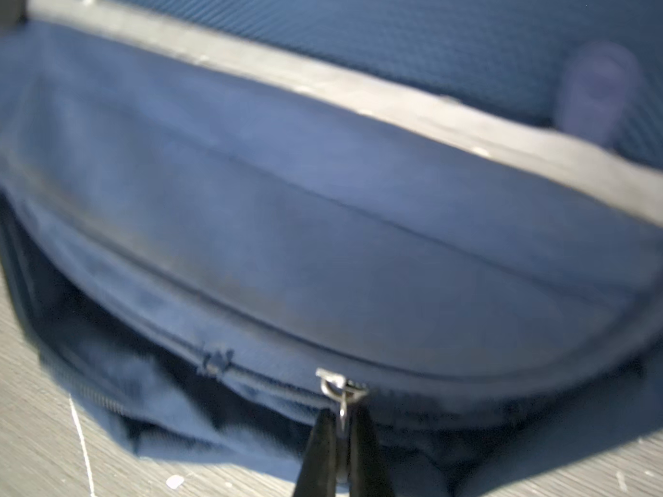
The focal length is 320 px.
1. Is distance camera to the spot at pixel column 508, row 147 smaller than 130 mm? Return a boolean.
true
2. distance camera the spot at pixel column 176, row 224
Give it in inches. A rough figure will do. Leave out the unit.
3
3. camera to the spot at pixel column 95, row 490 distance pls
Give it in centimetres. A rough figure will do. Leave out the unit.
23
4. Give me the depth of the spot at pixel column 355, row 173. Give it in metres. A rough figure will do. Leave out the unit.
0.07
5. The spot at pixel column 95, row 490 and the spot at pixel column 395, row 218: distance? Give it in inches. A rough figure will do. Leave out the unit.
11
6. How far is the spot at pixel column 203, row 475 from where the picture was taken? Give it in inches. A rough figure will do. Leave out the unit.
8
